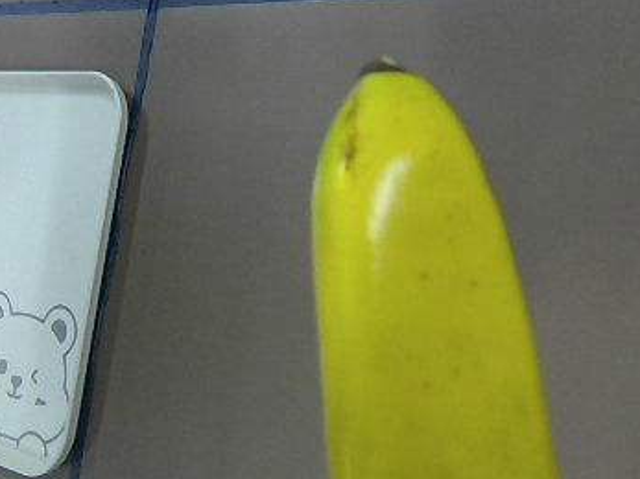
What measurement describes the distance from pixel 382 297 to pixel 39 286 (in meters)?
0.511

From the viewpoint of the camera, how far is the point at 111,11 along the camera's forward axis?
59.3 cm

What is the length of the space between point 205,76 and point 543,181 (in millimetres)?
233

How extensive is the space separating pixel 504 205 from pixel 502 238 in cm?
28.7

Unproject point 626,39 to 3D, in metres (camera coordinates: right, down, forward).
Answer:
(0.142, -0.093, 0.390)

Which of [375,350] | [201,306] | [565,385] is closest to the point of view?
[375,350]

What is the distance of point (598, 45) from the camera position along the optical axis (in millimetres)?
397

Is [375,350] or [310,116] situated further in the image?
[310,116]

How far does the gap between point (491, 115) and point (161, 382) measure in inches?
10.06

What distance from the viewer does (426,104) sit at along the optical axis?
138mm

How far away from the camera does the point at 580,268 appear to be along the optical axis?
0.388 metres

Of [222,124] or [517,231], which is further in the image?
[222,124]

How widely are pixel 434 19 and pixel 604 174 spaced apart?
0.127 meters

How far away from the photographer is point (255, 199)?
19.75 inches

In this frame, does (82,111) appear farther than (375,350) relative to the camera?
Yes

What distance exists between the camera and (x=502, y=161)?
41.7cm

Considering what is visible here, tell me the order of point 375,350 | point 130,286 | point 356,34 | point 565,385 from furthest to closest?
point 130,286 > point 356,34 > point 565,385 > point 375,350

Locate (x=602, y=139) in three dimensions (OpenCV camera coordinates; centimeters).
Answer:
(13.1, -4.7, 39.0)

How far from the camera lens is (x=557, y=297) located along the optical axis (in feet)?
1.285

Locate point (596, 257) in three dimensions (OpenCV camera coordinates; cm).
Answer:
(12.7, 0.8, 38.4)

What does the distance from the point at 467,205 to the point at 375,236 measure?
15 mm

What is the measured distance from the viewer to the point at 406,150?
0.433ft

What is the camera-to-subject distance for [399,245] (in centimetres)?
12.6
